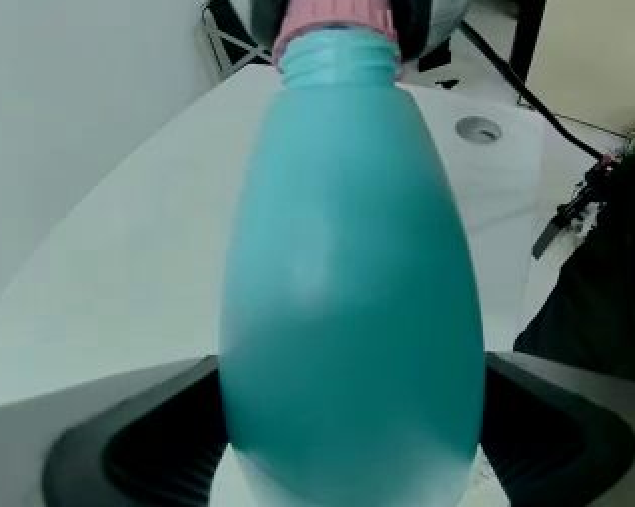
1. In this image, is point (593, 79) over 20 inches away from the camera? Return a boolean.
True
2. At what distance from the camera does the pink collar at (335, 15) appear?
I'd estimate 1.9 inches.
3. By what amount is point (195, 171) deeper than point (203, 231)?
The gap is 2.4 inches.
